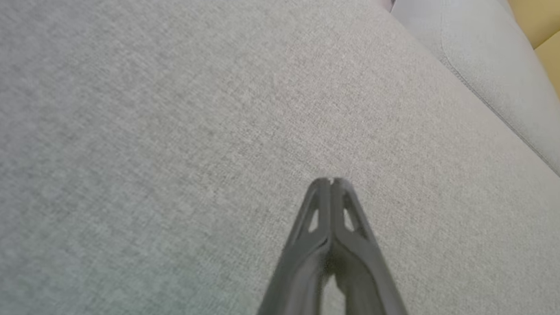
### Estimate the depth separation of the surface at [269, 54] relative to the surface at [265, 250]. In centimetres, please.
approximately 5.9 centimeters

### What's the range from the camera to the surface at [242, 183]? In centimetres, please.
approximately 15.1 centimeters

### Please compute the straight-line distance between the surface at [265, 250] and the surface at [88, 222]. In centimetres, please.
approximately 6.4 centimeters

